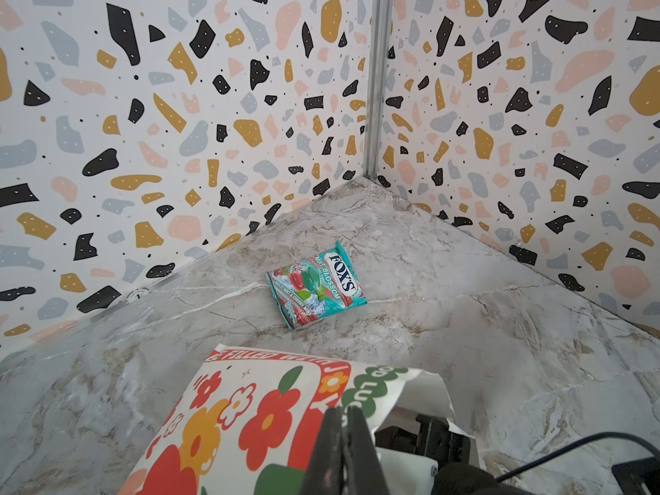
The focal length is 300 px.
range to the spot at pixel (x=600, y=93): 44.4 cm
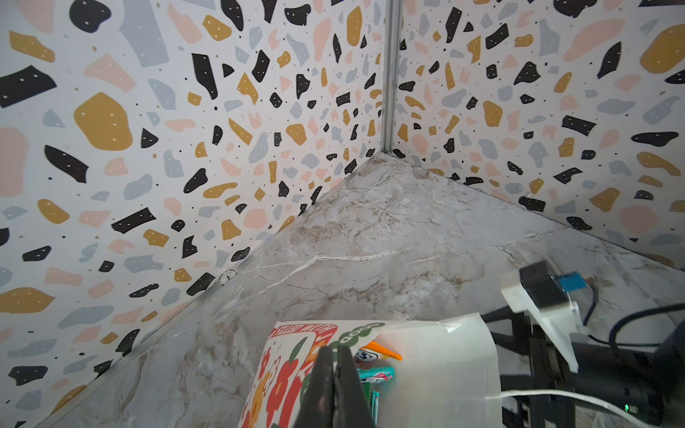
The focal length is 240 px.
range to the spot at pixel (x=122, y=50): 29.7 cm
